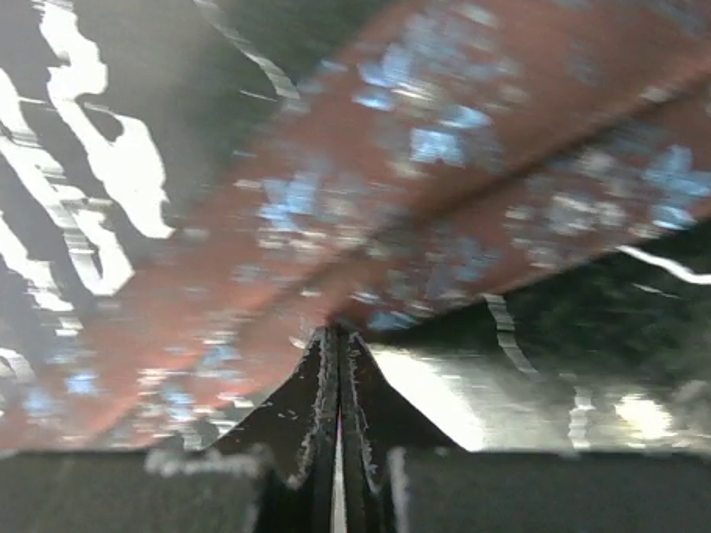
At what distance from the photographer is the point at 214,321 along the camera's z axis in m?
0.160

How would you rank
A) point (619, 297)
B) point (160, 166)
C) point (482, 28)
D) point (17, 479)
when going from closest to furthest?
point (17, 479), point (482, 28), point (619, 297), point (160, 166)

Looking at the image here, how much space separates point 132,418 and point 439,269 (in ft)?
0.409

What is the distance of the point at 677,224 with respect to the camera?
4.10 inches

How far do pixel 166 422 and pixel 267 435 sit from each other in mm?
123

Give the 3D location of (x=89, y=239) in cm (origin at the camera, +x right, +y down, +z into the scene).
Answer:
(-8.2, -0.8, 18.8)

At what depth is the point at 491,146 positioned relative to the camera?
105mm

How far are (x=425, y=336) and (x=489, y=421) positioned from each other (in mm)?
25

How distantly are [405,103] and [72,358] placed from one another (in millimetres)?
148

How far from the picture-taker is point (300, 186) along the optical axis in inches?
4.98

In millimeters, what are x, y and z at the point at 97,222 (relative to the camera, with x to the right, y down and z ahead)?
(-78, -13, 183)

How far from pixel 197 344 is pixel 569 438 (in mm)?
97

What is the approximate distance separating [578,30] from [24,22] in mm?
149

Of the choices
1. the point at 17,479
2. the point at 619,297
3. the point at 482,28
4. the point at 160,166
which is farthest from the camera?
the point at 160,166

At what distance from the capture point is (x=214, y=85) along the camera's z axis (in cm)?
14.4

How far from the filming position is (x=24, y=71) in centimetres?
17.3

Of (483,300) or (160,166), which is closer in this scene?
(483,300)

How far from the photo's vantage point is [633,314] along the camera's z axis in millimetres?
118

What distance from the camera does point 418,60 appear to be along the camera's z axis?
10.3cm

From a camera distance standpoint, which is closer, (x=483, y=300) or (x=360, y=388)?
(x=360, y=388)

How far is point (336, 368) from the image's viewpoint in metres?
0.121

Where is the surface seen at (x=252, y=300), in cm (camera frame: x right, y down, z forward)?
(-2.5, 0.9, 15.1)
